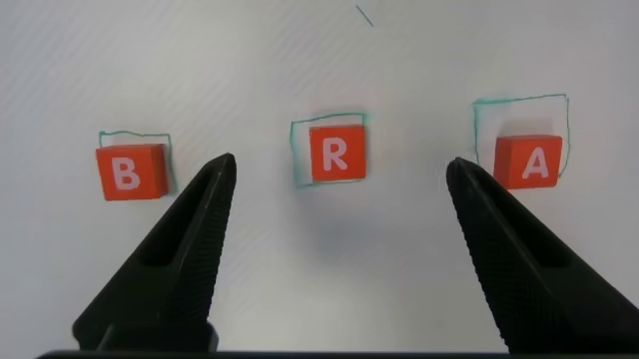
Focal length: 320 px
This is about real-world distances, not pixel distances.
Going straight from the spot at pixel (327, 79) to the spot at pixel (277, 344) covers 176mm.
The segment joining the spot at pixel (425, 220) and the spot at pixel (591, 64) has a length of 130mm.
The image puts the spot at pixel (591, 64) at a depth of 183mm.
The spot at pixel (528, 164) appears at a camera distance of 179mm.
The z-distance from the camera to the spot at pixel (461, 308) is 218mm.
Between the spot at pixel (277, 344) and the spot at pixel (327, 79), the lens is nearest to the spot at pixel (327, 79).
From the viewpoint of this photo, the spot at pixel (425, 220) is 202mm away.
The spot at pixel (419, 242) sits 205mm from the camera.
